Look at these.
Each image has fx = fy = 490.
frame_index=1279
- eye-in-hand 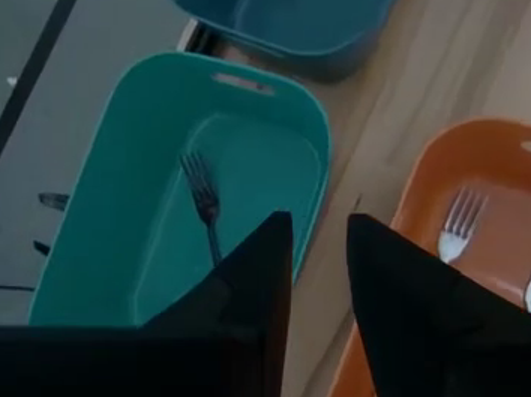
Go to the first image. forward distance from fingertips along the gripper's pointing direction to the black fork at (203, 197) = 340 mm.
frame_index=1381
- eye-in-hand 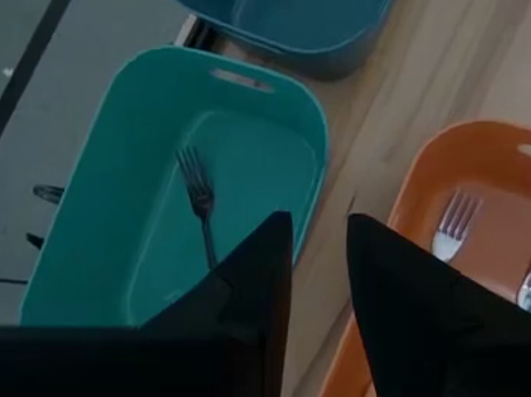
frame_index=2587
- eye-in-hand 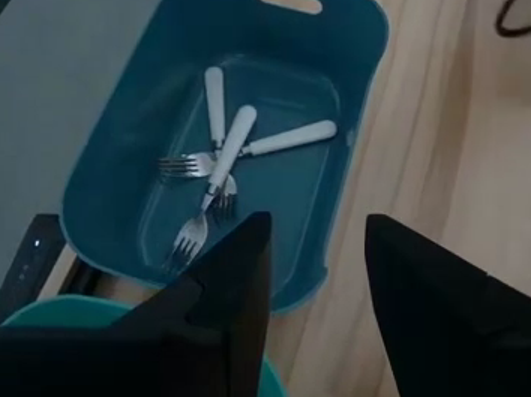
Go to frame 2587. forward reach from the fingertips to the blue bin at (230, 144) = 335 mm.
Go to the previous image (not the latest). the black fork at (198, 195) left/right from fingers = Left 95 mm.
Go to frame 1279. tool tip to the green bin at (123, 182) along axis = 297 mm.
